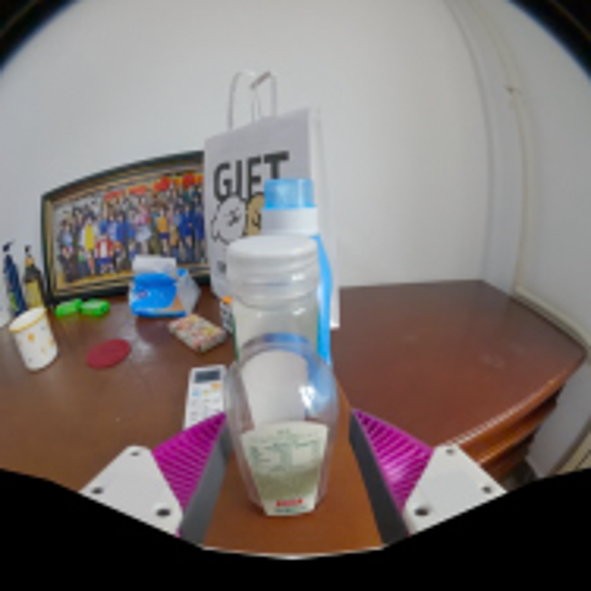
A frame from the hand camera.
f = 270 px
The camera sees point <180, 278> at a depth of 0.492 metres.
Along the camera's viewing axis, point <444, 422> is 0.295 metres out.
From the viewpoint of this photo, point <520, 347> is 0.446 metres away.
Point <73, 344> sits 0.396 metres from the camera.
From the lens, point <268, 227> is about 0.265 metres away.
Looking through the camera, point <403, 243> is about 0.805 metres away.
